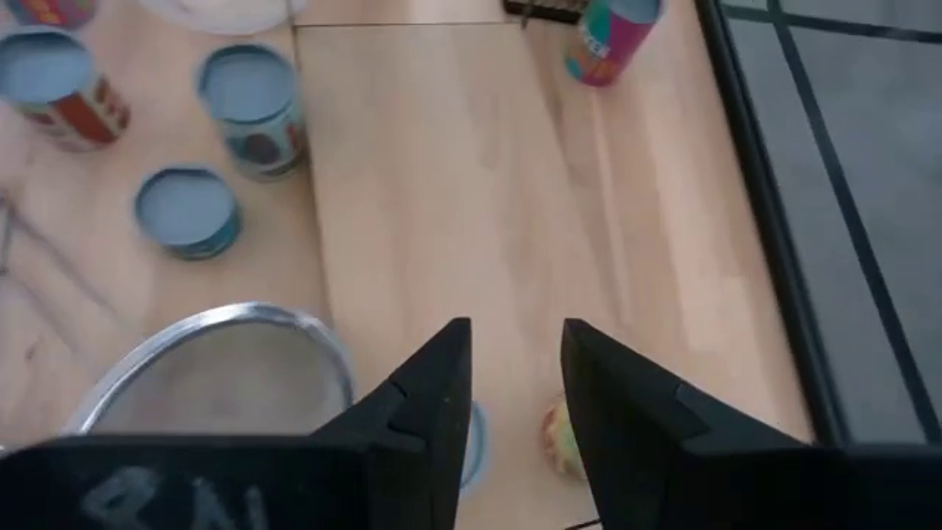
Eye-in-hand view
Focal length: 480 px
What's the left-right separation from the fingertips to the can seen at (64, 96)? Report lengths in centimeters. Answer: 28.2 cm left to line up with the can seen at (64, 96).
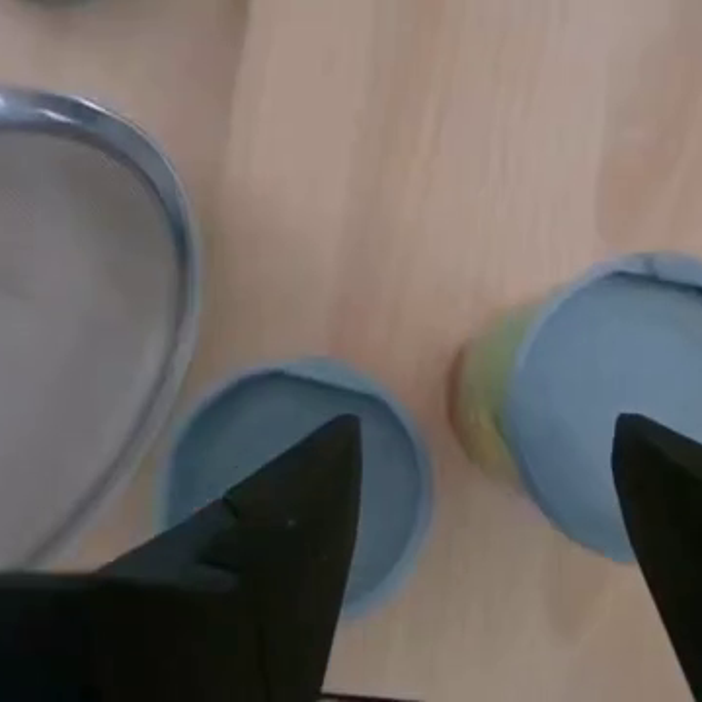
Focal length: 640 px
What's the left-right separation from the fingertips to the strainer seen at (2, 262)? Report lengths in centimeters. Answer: 15.8 cm left to line up with the strainer seen at (2, 262).
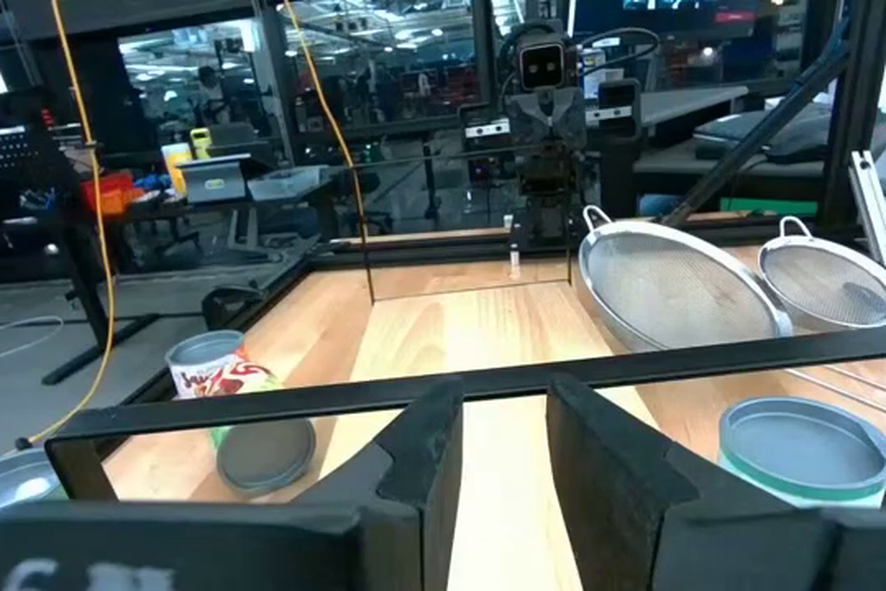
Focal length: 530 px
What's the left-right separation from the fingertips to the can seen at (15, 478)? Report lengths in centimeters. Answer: 23.3 cm left to line up with the can seen at (15, 478).
